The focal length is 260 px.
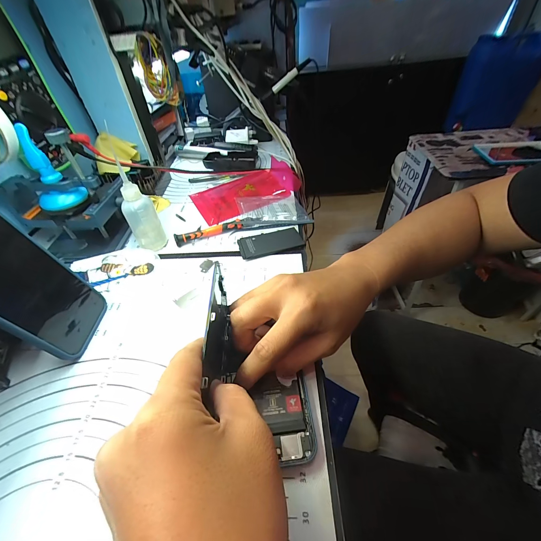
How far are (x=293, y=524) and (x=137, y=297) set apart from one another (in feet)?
0.832

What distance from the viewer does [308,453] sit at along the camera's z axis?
0.183m

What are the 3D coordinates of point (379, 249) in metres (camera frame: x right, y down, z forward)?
(0.115, -0.022, 0.273)

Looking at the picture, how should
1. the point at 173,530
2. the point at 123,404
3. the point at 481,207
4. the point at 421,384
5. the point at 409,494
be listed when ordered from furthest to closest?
the point at 421,384, the point at 409,494, the point at 481,207, the point at 123,404, the point at 173,530

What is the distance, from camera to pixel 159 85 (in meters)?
0.418

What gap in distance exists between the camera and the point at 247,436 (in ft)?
0.392

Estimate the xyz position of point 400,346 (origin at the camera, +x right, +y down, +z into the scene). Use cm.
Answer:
(25.9, 15.1, 51.5)

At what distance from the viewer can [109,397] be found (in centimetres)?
22.4

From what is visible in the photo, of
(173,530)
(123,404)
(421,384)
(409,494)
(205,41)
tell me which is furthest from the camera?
(421,384)

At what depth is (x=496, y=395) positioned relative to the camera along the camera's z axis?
399 millimetres

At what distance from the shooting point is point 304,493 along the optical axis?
17.3cm

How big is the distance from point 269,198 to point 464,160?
55.9 cm

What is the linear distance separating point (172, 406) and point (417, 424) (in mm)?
565

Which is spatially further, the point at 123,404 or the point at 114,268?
the point at 114,268

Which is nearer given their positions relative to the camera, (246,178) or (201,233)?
(201,233)

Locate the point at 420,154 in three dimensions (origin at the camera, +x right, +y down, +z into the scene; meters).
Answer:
(0.429, -0.331, 0.742)

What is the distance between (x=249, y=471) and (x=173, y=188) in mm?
486

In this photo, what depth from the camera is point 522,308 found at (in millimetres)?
1016

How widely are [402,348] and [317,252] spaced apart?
3.183ft

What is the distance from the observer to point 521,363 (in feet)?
1.385

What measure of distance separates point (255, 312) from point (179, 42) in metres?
0.437

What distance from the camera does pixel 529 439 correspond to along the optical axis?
0.938ft

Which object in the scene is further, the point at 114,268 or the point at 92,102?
the point at 92,102
